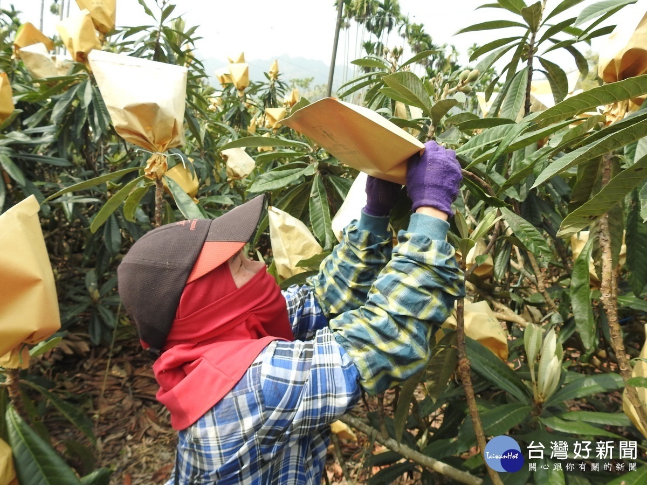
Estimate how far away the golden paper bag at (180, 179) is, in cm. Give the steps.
Edges: (168, 169), (196, 194)
Actual size: about 15.2 cm
Size in the image = sqrt((196 - 168)^2 + (194 - 169)^2) = 38 px
Focal length: about 420 px
Depth = focal length * actual size / size in the image = 420 * 15.2 / 38 = 168.0 cm
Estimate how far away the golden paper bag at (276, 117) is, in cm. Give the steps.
Edges: (264, 112), (286, 112)
Actual size: about 17.3 cm
Size in the image = 286 - 264 = 22 px
Depth = focal length * actual size / size in the image = 420 * 17.3 / 22 = 330.3 cm
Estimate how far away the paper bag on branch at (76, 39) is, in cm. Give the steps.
Edges: (65, 19), (87, 63)
Actual size: about 22.8 cm
Size in the image = sqrt((87 - 65)^2 + (63 - 19)^2) = 49 px
Depth = focal length * actual size / size in the image = 420 * 22.8 / 49 = 195.4 cm
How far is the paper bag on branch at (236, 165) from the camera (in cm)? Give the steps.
Edges: (235, 147), (243, 178)
Actual size: about 16.4 cm
Size in the image = sqrt((243 - 235)^2 + (178 - 147)^2) = 32 px
Depth = focal length * actual size / size in the image = 420 * 16.4 / 32 = 215.2 cm
